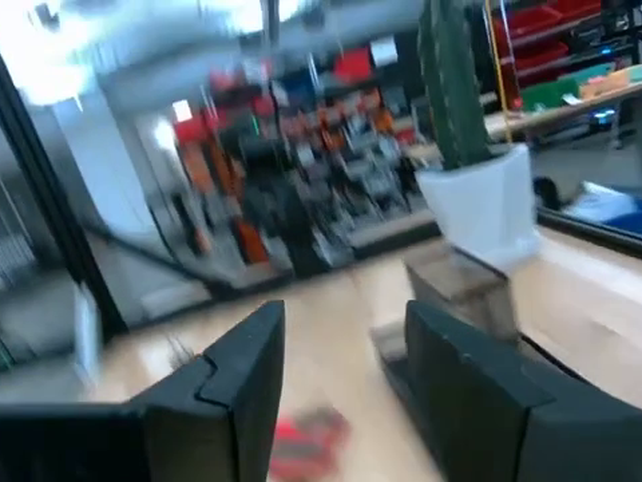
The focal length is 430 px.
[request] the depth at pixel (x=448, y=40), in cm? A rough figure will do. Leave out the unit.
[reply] 52
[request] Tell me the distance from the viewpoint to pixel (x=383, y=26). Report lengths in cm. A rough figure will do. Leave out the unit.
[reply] 357
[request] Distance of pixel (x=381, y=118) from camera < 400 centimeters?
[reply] yep
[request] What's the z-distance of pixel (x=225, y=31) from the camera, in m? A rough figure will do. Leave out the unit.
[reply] 3.31
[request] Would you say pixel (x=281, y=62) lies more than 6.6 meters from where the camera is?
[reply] nope
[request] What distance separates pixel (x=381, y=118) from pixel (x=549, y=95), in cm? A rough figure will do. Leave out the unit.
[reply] 90
